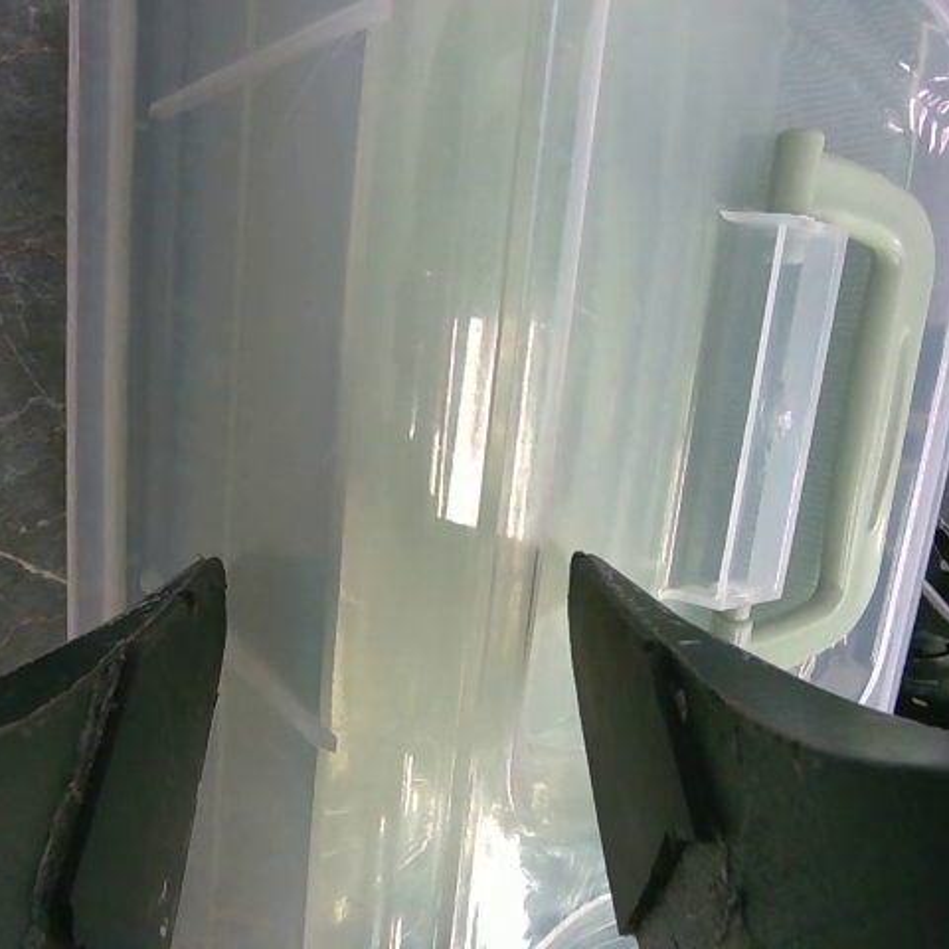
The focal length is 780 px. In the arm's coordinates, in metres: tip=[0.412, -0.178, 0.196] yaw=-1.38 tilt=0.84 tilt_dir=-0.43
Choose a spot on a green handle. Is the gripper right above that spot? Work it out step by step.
Green handle: at (880, 366)
Going straight down, the gripper lands at: (396, 579)
Error right in the picture ≈ 0.120 m
Error up in the picture ≈ 0.038 m
Picture right, in the arm's axes = (cos(yaw), sin(yaw)) = (cos(-1.38), sin(-1.38)) = (0.190, -0.982)
Picture up, in the arm's axes = (-sin(yaw), cos(yaw)) = (0.982, 0.190)
Move = error right * picture right + error up * picture up = 0.120 * (0.190, -0.982) + 0.038 * (0.982, 0.190) = (0.060, -0.111) m
Goal = tip + move = (0.412, -0.178) + (0.060, -0.111) = (0.472, -0.289) m
Length of the move = sqrt(0.060^2 + (-0.111)^2) = 0.126 m
Lined up (within 0.02 m)? 0.126 >= 0.02, so no
